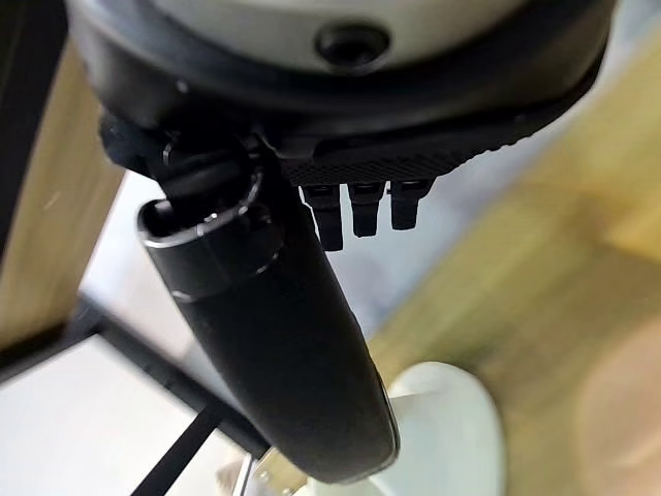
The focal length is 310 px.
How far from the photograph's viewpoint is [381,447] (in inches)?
3.54

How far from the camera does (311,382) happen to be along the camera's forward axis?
0.230 feet

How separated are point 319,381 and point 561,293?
17.7 centimetres

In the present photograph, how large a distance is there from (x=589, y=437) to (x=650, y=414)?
2.7 centimetres

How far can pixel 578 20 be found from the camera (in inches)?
1.58

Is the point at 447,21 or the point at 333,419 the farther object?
the point at 333,419

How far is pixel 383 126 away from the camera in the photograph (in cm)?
5.0

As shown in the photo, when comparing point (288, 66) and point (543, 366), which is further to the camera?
point (543, 366)

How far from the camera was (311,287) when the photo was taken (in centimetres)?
6.4

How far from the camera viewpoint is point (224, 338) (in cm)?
6.3

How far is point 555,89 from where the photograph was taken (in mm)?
49

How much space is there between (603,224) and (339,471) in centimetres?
19.2

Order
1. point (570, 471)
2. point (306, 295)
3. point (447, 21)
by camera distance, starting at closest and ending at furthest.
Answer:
point (447, 21), point (306, 295), point (570, 471)

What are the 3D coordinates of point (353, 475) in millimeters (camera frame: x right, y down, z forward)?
(7, 63, 90)

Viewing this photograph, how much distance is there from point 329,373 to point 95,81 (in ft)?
0.228

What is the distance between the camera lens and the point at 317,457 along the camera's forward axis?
0.082 meters

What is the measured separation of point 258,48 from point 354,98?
1.4cm

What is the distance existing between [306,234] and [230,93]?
0.028 metres

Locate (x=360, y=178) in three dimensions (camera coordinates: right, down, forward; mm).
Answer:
(8, -19, 73)

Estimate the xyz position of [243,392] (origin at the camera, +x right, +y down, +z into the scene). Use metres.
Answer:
(-0.019, 0.030, 0.069)

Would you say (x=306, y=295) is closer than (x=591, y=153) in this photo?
Yes

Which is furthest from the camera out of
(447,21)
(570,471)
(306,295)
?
(570,471)

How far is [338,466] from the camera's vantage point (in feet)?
0.281
